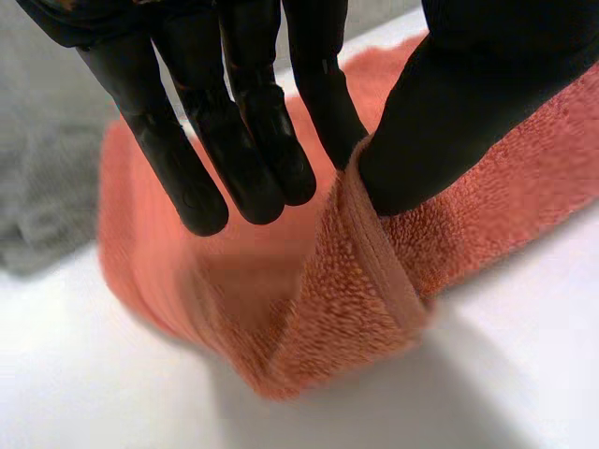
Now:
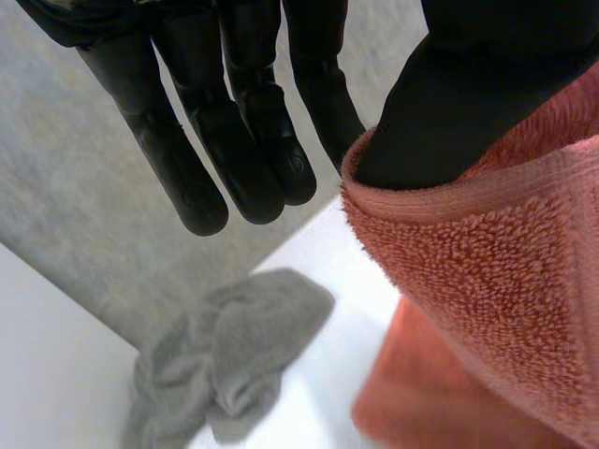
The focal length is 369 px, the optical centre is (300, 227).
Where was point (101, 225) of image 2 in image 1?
out of view
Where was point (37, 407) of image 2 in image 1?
out of view
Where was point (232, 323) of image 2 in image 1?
[70, 148]
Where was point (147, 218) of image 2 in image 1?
[18, 24]
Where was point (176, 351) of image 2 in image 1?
[2, 176]
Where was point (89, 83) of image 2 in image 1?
out of view
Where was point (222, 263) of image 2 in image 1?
[113, 116]
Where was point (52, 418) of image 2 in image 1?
out of view
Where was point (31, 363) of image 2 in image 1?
out of view
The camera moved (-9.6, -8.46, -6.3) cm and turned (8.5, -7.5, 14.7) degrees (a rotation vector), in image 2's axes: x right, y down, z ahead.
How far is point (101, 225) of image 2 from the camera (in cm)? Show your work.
In image 1: out of view, so can't triangulate
Depth by eye ≈ 62.5 cm
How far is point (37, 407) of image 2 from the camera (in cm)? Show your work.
In image 1: out of view, so can't triangulate
Depth by eye ≈ 41.6 cm
